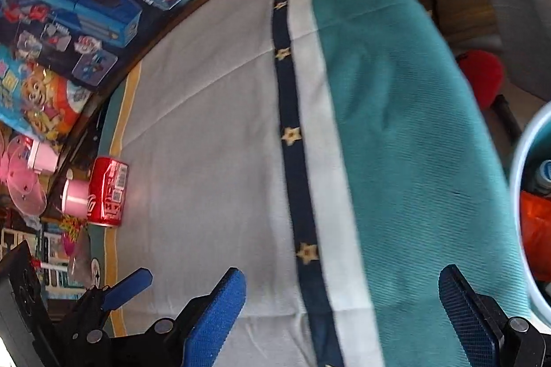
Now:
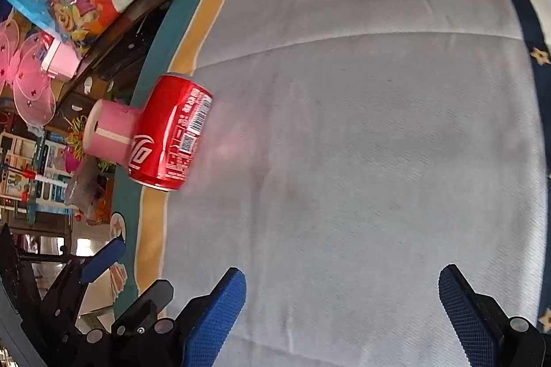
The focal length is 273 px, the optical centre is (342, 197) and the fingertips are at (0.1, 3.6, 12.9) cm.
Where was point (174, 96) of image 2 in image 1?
[103, 168]
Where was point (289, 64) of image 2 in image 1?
[158, 132]
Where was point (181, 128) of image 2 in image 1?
[111, 187]
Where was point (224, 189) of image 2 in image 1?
[137, 220]
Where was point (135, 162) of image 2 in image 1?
[88, 211]
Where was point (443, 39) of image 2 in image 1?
[224, 80]
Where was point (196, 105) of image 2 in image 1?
[116, 171]
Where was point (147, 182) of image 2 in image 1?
[97, 222]
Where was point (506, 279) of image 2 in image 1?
[260, 226]
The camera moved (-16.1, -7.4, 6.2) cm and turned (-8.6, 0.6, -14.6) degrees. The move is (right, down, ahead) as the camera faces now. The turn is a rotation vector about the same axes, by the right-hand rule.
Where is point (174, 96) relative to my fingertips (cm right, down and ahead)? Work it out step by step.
In image 1: (103, 168)
Lens distortion: too large to triangulate
Estimated depth ≈ 17.5 cm
Right of the camera ≈ -13.3 cm
Down from the camera ≈ -8.0 cm
Offset = (right, down, depth) - fingertips = (-13.3, -8.0, 17.5) - (0.1, 3.6, 12.9) = (-13.4, -11.6, 4.6) cm
Between the fingers? no
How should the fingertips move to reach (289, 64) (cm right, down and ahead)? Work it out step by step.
In image 1: (158, 132)
Lens distortion: too large to triangulate
Estimated depth ≈ 20.1 cm
Right of the camera ≈ -4.3 cm
Down from the camera ≈ -10.8 cm
Offset = (right, down, depth) - fingertips = (-4.3, -10.8, 20.1) - (0.1, 3.6, 12.9) = (-4.4, -14.4, 7.2) cm
Between the fingers? no
